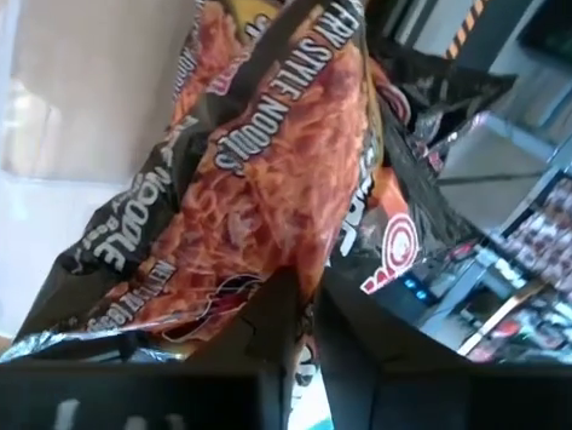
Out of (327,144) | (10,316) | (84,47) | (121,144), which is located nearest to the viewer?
(327,144)

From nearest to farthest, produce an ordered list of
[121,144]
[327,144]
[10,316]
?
[327,144] → [121,144] → [10,316]

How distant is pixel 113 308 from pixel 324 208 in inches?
2.41

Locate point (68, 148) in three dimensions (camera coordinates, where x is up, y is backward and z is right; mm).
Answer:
(31, -177, -102)

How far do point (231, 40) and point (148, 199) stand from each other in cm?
5.8

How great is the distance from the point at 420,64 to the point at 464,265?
282.9 cm

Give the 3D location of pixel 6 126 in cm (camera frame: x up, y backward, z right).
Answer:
(3.6, -15.5, -11.5)

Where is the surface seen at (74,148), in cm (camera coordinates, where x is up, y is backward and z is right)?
(3.1, -17.9, -10.0)

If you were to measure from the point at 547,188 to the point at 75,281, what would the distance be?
3.010 m

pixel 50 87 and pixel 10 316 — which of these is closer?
pixel 50 87

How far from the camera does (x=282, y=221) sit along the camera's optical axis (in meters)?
0.094

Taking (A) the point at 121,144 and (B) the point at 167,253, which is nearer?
(B) the point at 167,253

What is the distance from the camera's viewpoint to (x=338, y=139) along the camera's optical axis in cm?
9.3

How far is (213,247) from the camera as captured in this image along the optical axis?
0.098m

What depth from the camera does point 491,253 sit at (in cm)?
269.5

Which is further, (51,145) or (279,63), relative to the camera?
(51,145)

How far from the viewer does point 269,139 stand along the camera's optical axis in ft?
0.311

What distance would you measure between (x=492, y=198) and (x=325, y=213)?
3.360 metres

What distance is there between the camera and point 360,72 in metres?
0.096

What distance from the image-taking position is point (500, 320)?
2.389m

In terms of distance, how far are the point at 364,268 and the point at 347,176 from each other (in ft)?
0.102

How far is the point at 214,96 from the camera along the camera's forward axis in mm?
102

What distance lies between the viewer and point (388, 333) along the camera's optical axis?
6.8 centimetres
